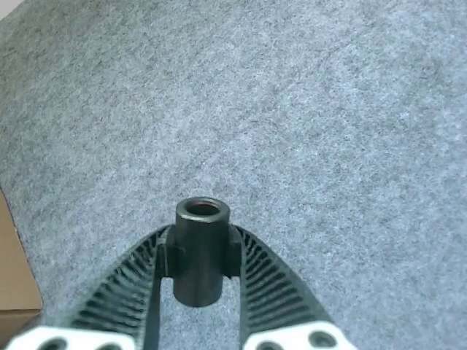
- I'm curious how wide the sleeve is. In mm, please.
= 22
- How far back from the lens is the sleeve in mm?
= 110
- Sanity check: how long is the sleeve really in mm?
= 38
